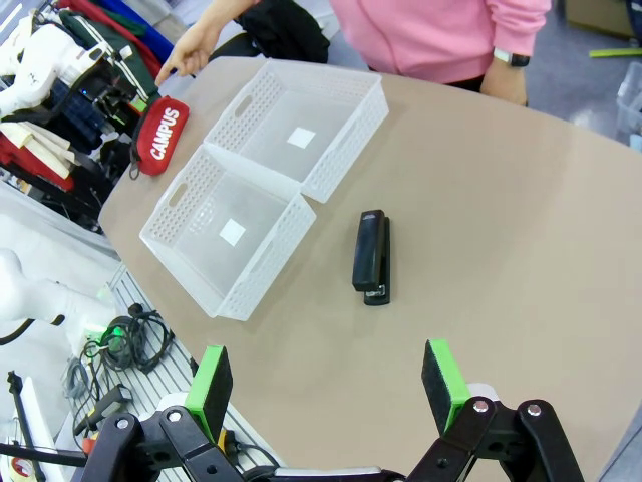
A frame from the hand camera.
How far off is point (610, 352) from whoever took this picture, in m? Approximately 0.295m.
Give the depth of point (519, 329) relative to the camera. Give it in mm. Somewhere near 357mm.
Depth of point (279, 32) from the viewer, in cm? About 178.4cm from the camera.
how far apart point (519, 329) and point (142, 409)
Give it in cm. 80.9cm or so.
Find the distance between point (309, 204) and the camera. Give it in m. The depth is 0.563m.
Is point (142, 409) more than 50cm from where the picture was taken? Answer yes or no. yes
